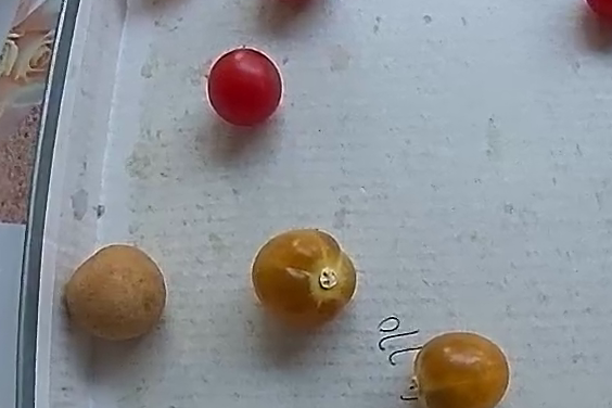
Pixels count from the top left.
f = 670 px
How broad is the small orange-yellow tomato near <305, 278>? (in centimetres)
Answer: roughly 2.3cm
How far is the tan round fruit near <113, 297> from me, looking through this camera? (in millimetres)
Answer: roughly 153mm
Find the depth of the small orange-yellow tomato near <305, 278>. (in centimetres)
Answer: roughly 15.0cm
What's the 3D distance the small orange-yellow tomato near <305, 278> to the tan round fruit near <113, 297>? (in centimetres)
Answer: roughly 4.8cm
